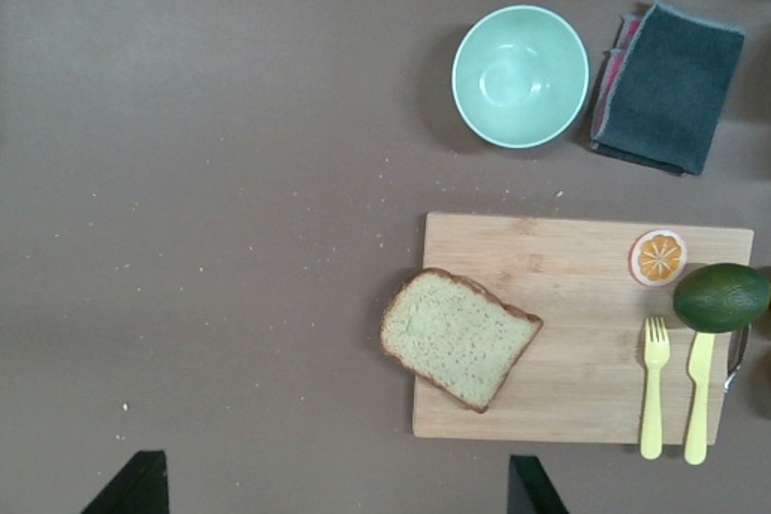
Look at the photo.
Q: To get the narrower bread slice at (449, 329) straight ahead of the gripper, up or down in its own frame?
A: Go down.
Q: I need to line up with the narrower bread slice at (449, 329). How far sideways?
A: That's 8.1 centimeters to the right.
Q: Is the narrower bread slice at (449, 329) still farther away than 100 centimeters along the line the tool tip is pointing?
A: No
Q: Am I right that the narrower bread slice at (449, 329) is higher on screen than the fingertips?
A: Yes.
